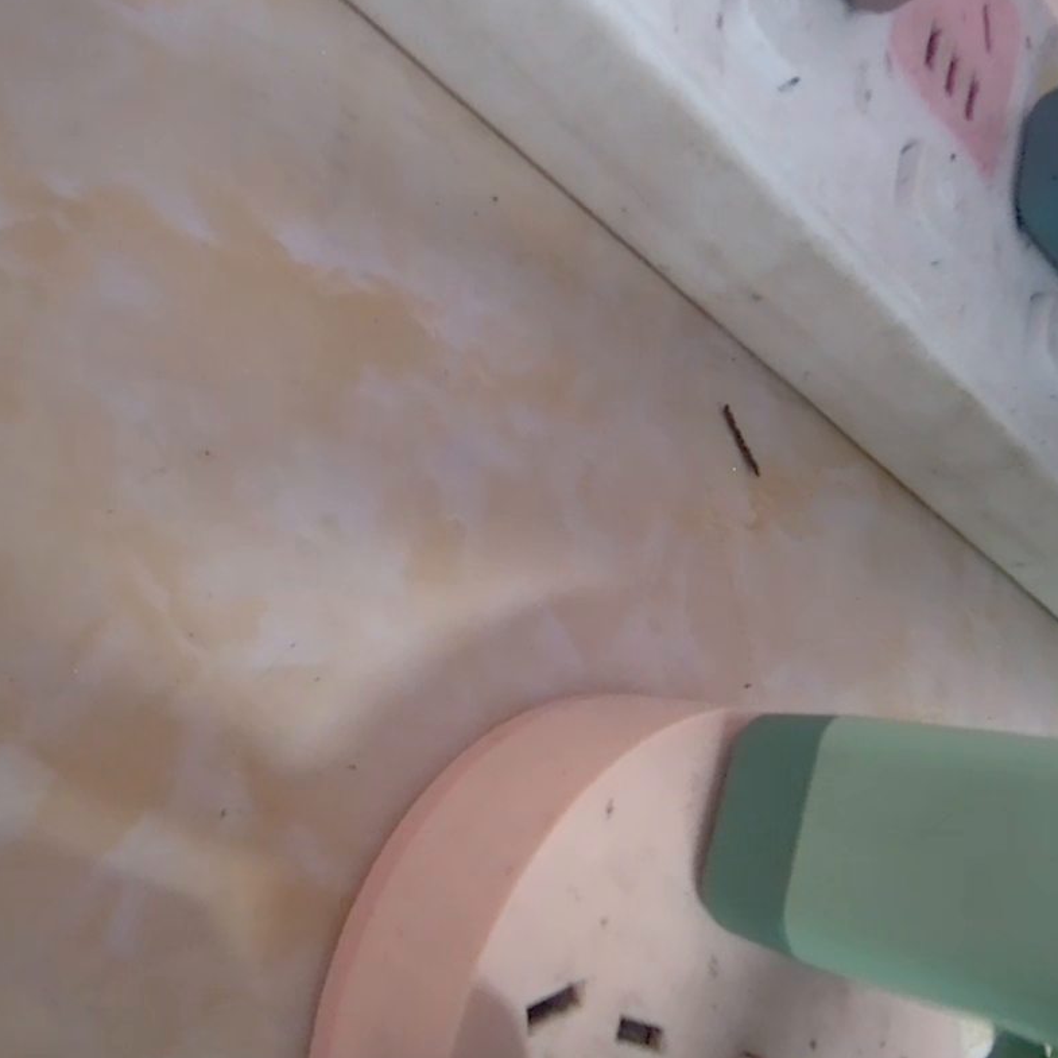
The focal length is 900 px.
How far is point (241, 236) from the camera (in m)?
0.11
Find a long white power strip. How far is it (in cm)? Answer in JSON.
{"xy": [775, 135], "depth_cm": 12.4}
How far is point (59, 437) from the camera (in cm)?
10.1
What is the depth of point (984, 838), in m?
0.09
